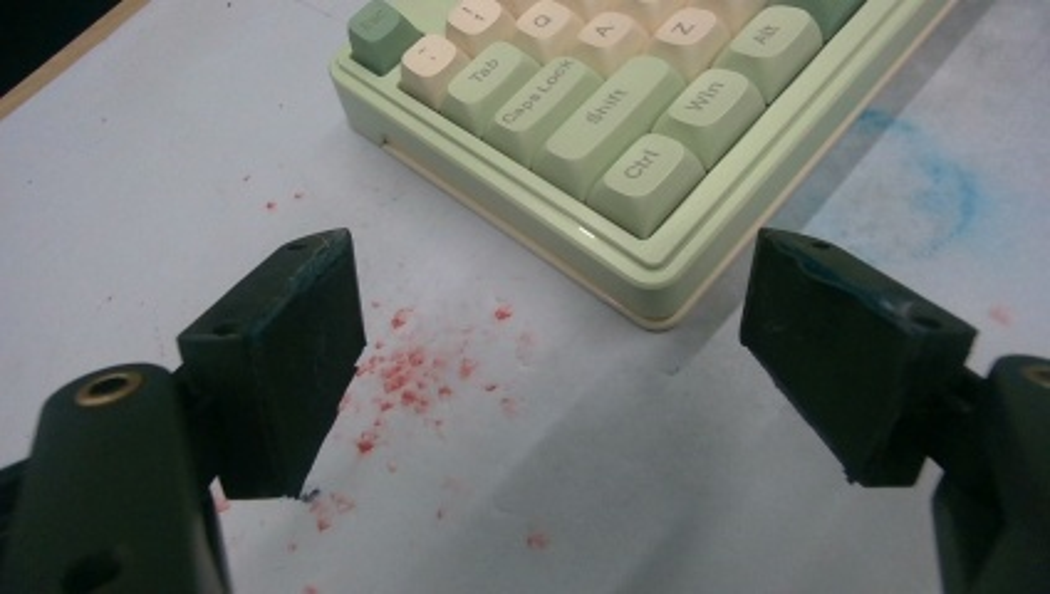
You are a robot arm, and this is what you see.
[request] What's the minimum gripper opening that fits around the Ctrl key at 655,176? Report lengths in inches. Format: JSON
[reply] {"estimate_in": 0.9}
